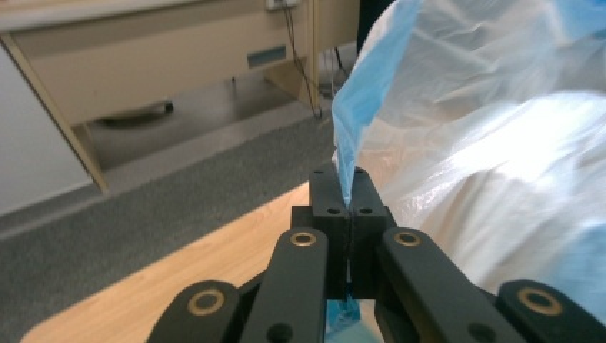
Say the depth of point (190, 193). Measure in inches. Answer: 51.9 in
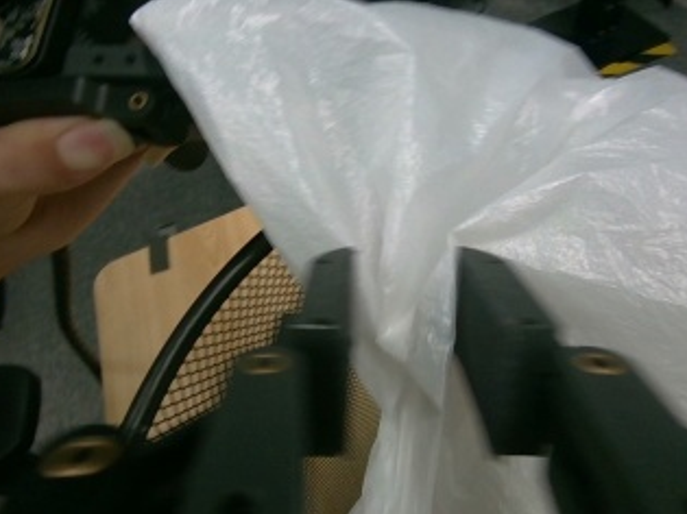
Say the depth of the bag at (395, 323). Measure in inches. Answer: 4.4 in
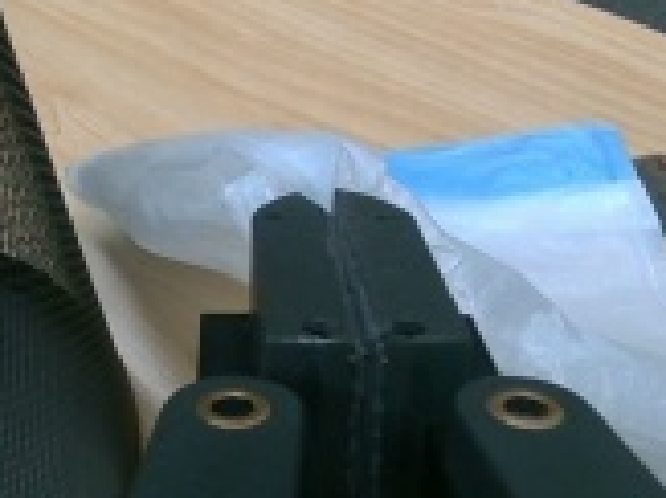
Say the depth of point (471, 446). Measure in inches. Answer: 2.7 in
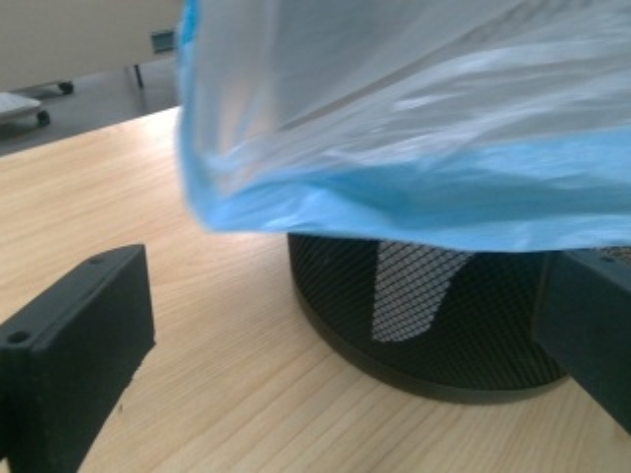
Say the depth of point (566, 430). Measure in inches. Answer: 8.0 in
